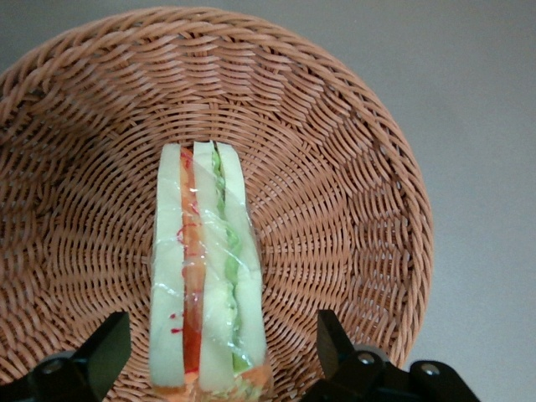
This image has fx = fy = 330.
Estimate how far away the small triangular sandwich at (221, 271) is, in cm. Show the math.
Real span ≈ 4.9 cm
Edge pixels: (152, 271), (260, 271)
Apparent span = 260 - 152 = 108 px
Depth = focal length · real span / apparent span = 330 · 4.9 / 108 = 15.0 cm
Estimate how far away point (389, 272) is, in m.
0.221
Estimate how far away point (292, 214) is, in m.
0.235
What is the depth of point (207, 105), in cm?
22.4
